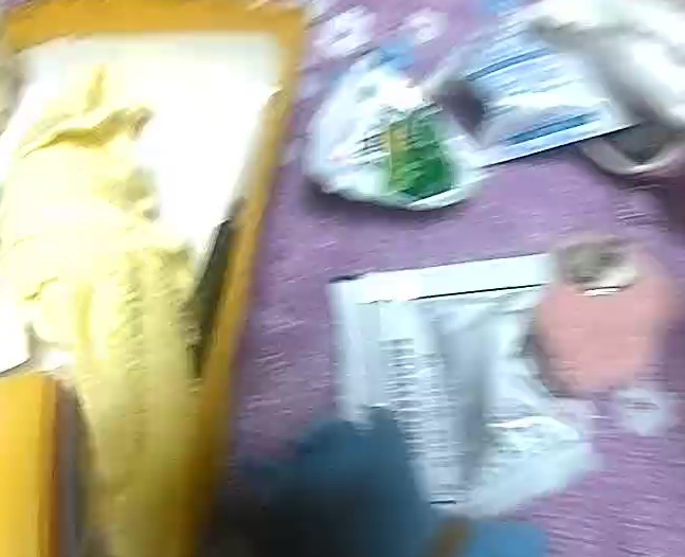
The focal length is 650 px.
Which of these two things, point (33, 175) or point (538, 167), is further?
point (538, 167)

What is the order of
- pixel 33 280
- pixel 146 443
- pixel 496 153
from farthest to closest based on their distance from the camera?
pixel 496 153 > pixel 33 280 > pixel 146 443

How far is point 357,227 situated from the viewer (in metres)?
0.229

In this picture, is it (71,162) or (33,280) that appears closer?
(33,280)

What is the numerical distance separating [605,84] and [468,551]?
0.171 m

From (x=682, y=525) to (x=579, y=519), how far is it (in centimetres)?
3.4

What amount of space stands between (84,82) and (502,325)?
0.198 metres

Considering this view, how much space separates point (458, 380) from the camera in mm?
193

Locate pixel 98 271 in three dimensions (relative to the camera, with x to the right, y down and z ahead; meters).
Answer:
(-0.065, -0.004, 0.166)

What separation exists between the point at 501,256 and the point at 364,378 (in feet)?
0.226

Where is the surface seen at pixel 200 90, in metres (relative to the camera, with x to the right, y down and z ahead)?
(-0.062, -0.081, 0.268)

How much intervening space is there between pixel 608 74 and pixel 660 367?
108mm

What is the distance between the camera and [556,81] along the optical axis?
0.762ft

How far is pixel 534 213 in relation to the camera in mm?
237

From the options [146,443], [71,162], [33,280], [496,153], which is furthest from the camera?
[496,153]

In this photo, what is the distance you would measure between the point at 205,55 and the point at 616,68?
159mm

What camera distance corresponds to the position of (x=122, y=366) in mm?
151

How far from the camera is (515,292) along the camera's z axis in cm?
21.3

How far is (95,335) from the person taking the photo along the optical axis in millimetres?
155

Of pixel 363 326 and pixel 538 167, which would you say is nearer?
pixel 363 326

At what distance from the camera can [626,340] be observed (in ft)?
0.588

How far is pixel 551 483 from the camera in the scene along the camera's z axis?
17.3 centimetres

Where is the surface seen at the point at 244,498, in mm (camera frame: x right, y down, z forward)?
(-28, 58, 169)
